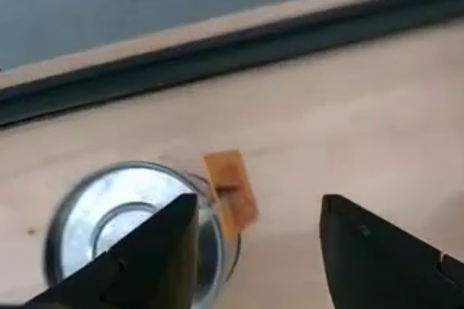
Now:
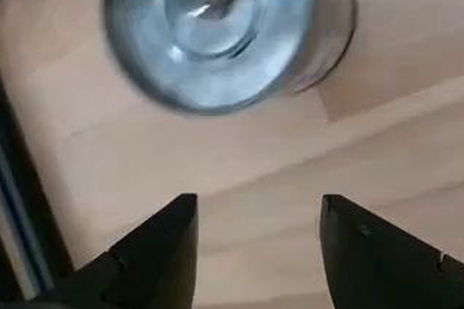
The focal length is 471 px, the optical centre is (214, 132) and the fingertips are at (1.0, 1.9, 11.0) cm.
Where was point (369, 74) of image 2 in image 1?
[243, 299]
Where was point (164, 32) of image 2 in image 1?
[86, 243]
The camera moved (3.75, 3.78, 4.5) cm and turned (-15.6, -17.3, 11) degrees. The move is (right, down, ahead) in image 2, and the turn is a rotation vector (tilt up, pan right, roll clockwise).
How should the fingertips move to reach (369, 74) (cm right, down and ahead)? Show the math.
Match in image 1: (243, 299)
Lens distortion: small
Without the rotation = (243, 299) rotated by (15.6, 17.3, -11) degrees = (408, 149)
Parallax in y = 149 - 74 = 75 px
Pixels from centre = 149 - 132 = 17 px
Depth = (focal length * move down - pixels from centre * move ahead) / parallax = (471 * 3.78 - 17 * 4.5) / 75 = (1780.38 - 76.5) / 75 = 1703.88 / 75 = 22.7 cm
Right of the camera = (x - centre x) * depth / focal length = (369 - 214) * 22.7 / 471 = 7.5 cm
Down from the camera = (y - centre y) * depth / focal length = (74 - 132) * 22.7 / 471 = -2.8 cm
From the fingertips = (right, down, depth) - fingertips = (7.5, -2.8, 22.7) - (1.0, 1.9, 11.0) = (6.5, -4.7, 11.7) cm
Between the fingers? no
